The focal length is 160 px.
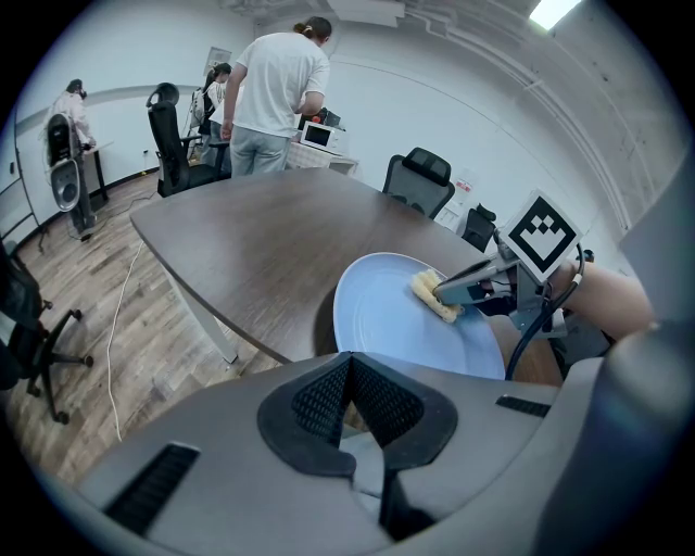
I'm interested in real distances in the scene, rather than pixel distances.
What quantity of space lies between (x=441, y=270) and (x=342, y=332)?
33.1cm

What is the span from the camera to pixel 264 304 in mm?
160

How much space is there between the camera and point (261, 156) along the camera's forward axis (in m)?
0.81

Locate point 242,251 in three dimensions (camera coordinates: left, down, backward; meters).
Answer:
(0.141, -0.033, -0.195)

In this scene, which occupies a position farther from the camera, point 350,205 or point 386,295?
point 350,205

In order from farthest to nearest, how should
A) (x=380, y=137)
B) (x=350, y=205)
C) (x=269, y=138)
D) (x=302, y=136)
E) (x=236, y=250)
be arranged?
(x=380, y=137)
(x=302, y=136)
(x=269, y=138)
(x=350, y=205)
(x=236, y=250)

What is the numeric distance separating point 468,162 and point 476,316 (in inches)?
114.62

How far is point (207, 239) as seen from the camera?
0.18 metres

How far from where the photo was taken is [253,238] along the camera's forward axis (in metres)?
0.22

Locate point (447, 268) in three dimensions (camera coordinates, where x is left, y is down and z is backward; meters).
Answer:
(-0.263, -0.019, -0.398)

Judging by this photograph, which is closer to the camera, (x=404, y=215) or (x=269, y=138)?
(x=404, y=215)

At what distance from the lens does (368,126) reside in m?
2.04

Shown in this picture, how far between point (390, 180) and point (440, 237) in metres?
0.88

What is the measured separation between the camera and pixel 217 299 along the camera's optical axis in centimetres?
14.1

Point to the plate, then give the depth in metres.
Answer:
(390, 320), 0.199 metres

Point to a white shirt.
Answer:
(274, 93)

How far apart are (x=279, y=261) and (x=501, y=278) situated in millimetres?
274

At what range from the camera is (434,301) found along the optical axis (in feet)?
0.74

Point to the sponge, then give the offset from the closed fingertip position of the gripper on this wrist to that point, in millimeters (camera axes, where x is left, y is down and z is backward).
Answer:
[427, 293], offset (-108, -27, -119)

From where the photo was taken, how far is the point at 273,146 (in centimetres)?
77.0
